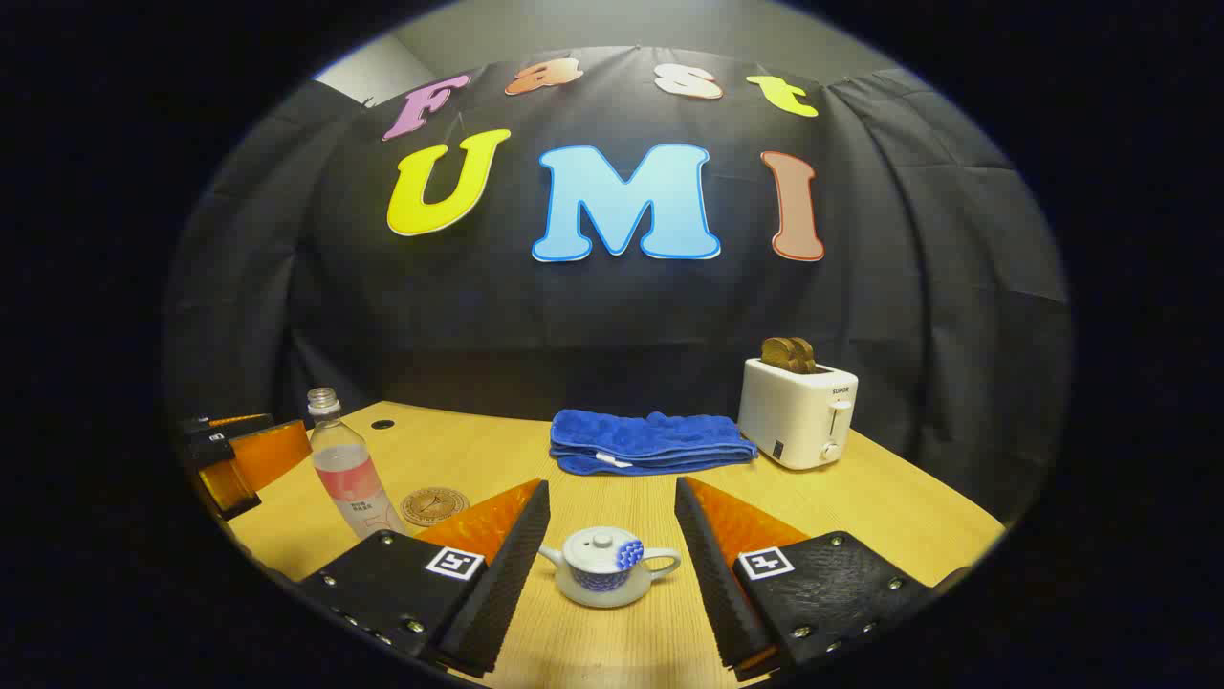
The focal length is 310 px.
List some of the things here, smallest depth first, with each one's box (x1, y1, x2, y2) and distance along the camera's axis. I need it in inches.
1. white and blue teapot: [538, 526, 682, 608]; 6.2 in
2. brown round coaster: [402, 487, 469, 526]; 11.4 in
3. white toaster: [738, 358, 858, 470]; 15.4 in
4. blue towel: [551, 410, 756, 475]; 19.4 in
5. yellow letter U: [387, 129, 511, 236]; 22.4 in
6. blue letter M: [532, 144, 720, 262]; 23.1 in
7. brown letter I: [760, 151, 824, 261]; 23.4 in

